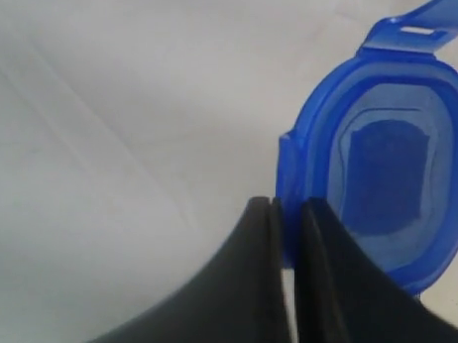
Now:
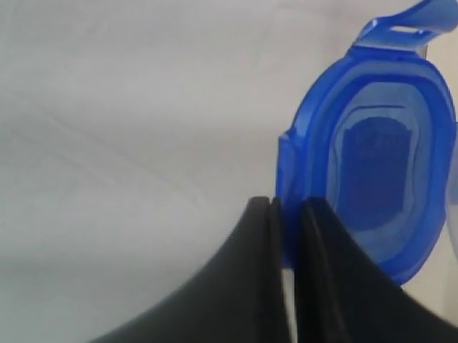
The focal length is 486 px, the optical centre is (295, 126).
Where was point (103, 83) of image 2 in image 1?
[102, 28]
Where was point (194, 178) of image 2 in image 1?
[179, 177]
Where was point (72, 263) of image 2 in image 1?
out of view
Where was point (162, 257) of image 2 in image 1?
[106, 270]
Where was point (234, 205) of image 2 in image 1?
[218, 224]
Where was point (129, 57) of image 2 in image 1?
[145, 7]
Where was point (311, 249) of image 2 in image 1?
on the gripper
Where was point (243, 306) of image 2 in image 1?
on the gripper
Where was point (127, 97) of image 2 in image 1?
[127, 53]
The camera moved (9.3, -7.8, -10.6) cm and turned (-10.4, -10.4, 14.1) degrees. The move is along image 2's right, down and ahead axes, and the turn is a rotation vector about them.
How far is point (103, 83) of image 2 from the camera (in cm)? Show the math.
In image 1: (102, 28)
Lens distortion: small
Without the rotation = (102, 28) rotated by (10.4, 10.4, -14.1) degrees = (163, -19)
Parallax in y = -19 - 83 = -102 px
Pixels from centre = -19 - 126 = -145 px
Depth = (focal length × move down - pixels from centre × move ahead) / parallax = (486 × (-7.8) - (-145) × (-10.6)) / (-102) = (-3790.8 - 1537) / (-102) = -5327.8 / (-102) = 52.2 cm
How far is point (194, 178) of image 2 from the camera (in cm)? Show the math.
In image 1: (179, 177)
Lens distortion: small
Without the rotation = (179, 177) rotated by (10.4, 10.4, -14.1) degrees = (274, 104)
Parallax in x = 274 - 194 = 80 px
Pixels from centre = 274 - 295 = -21 px
Depth = (focal length × move right - pixels from centre × move ahead) / parallax = (486 × 9.3 - (-21) × (-10.6)) / 80 = (4519.8 - 222.6) / 80 = 4297.2 / 80 = 53.7 cm
